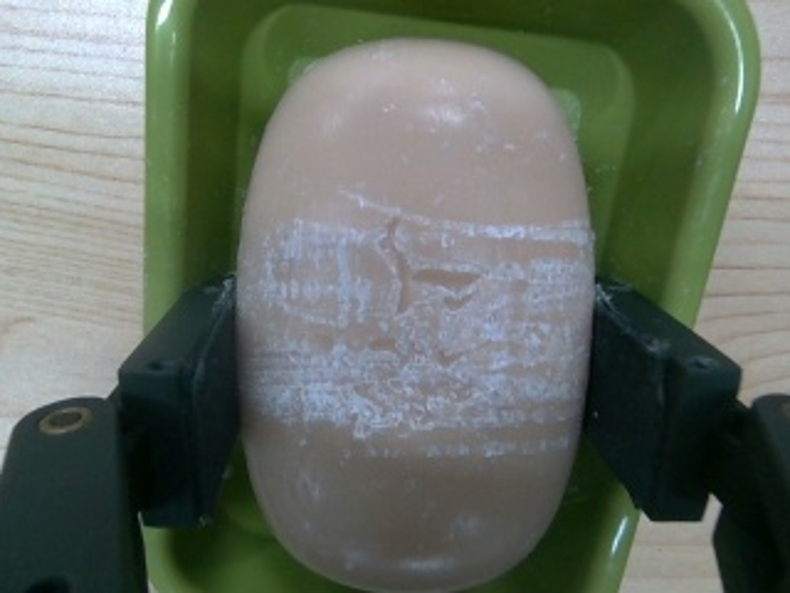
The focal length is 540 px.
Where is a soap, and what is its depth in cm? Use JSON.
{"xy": [413, 310], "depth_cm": 7.0}
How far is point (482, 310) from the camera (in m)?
0.071
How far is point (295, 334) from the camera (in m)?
0.073
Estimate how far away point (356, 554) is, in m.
0.078
